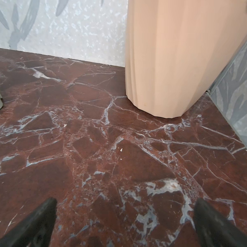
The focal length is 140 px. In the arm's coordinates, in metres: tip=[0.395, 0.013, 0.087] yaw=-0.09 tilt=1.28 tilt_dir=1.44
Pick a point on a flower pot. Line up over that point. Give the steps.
Flower pot: pixel (177, 58)
Going straight down, the gripper lands at: (113, 232)
Error right in the image ≈ 0.067 m
Error up in the image ≈ 0.163 m
Image right, in the arm's axes = (cos(yaw), sin(yaw)) = (cos(-0.09), sin(-0.09)) = (0.996, -0.090)
Image up, in the arm's axes = (-sin(yaw), cos(yaw)) = (0.090, 0.996)
Move = error right * image right + error up * image up = 0.067 * (0.996, -0.090) + 0.163 * (0.090, 0.996) = (0.081, 0.156) m
Goal = tip + move = (0.395, 0.013) + (0.081, 0.156) = (0.476, 0.169) m
Distance to move = sqrt(0.081^2 + 0.156^2) = 0.176 m
Lined up to begin with (within 0.02 m)? 0.176 >= 0.02, so no
